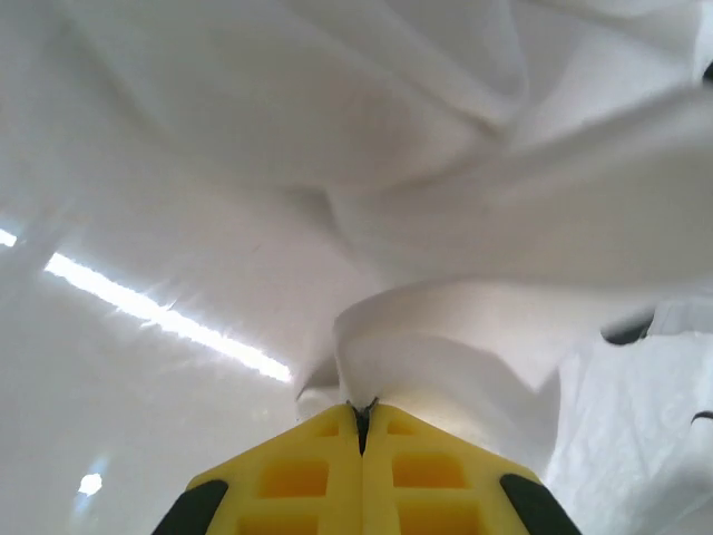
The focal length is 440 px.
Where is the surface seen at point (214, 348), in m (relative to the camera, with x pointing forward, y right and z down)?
(0.132, -0.043, 0.025)

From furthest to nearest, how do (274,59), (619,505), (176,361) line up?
1. (619,505)
2. (176,361)
3. (274,59)

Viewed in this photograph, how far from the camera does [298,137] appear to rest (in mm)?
109

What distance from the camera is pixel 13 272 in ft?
0.333

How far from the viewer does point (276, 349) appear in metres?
0.141

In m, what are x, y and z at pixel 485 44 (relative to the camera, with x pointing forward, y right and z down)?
(0.119, 0.035, -0.061)

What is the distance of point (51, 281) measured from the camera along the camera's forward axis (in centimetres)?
10.5

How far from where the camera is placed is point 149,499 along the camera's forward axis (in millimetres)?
155

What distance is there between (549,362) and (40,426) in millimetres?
198

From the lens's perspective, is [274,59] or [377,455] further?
[274,59]

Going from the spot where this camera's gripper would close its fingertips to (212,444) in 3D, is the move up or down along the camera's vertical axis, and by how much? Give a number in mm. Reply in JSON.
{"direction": "down", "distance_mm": 27}

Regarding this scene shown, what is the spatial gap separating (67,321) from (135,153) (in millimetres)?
49

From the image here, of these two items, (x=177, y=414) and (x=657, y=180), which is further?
(x=657, y=180)

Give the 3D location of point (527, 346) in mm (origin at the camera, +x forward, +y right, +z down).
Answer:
(193, 75, 35)

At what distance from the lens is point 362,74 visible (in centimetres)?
10.8

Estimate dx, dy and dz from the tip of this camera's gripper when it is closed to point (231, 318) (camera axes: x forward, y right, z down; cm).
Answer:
(3.5, -3.9, -2.0)

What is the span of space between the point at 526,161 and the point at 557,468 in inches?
8.39

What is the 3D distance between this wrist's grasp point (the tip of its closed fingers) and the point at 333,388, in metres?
0.067

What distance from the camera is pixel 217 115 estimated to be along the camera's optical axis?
10.0 cm

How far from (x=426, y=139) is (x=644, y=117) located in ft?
0.267

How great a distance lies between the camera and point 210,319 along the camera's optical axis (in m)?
0.126

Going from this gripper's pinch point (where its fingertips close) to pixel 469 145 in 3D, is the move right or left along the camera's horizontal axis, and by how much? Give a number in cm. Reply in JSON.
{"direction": "right", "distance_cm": 3.3}

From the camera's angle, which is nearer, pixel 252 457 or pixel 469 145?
pixel 252 457

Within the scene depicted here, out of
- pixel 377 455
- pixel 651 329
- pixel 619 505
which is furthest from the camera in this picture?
pixel 619 505

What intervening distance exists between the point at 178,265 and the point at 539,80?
12.0 centimetres

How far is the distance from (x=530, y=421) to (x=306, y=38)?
0.694ft

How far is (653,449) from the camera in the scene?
0.312m
